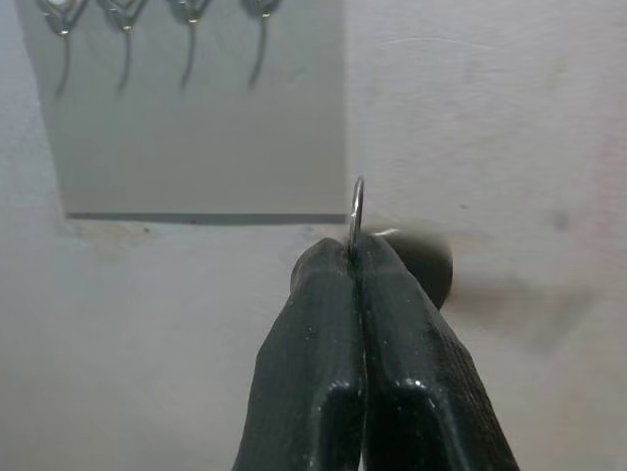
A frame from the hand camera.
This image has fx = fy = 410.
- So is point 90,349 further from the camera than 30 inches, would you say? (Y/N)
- N
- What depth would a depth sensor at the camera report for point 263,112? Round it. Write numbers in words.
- Thirteen inches
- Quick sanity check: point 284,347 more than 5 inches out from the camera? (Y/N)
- N
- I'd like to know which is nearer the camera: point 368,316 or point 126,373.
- Point 368,316
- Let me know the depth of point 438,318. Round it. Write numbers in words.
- Three inches
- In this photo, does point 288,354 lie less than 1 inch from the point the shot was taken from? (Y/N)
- N
